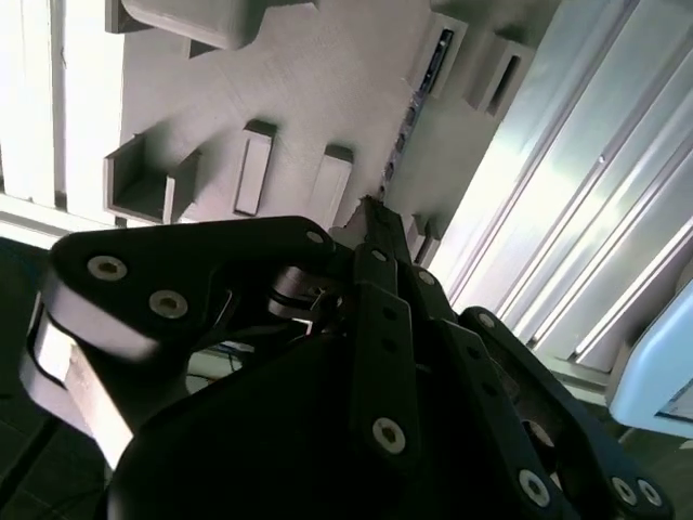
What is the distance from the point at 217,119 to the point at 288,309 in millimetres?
171

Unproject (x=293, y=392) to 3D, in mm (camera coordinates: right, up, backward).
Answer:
(-9, -24, -74)

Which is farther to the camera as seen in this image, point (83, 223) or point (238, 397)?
point (83, 223)

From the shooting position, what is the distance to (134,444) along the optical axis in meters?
0.057

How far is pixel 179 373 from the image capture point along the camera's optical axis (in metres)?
0.077

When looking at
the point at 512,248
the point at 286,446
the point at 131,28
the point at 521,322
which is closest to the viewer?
the point at 286,446

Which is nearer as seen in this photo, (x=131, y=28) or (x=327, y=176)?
(x=131, y=28)

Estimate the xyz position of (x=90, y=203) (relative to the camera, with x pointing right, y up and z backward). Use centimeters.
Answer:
(-17.0, 3.6, -28.4)

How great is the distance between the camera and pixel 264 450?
0.063 meters

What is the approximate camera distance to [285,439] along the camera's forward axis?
0.216 feet

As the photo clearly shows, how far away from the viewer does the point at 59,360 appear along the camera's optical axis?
0.258ft

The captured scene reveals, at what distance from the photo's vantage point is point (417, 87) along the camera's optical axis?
210 mm

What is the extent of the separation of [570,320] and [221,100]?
28.6 centimetres

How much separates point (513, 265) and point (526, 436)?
235 millimetres

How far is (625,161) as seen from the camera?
255mm

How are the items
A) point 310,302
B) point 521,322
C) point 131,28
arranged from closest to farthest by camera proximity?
point 310,302, point 131,28, point 521,322

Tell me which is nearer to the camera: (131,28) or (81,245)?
(81,245)

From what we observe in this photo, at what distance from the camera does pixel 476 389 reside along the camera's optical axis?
84 mm

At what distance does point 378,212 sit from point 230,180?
0.137 meters

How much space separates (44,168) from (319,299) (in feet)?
0.832

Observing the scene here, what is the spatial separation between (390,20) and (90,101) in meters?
0.177

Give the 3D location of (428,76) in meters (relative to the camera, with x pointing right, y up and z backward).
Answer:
(0.040, 0.088, -0.208)

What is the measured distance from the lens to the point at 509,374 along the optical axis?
110mm
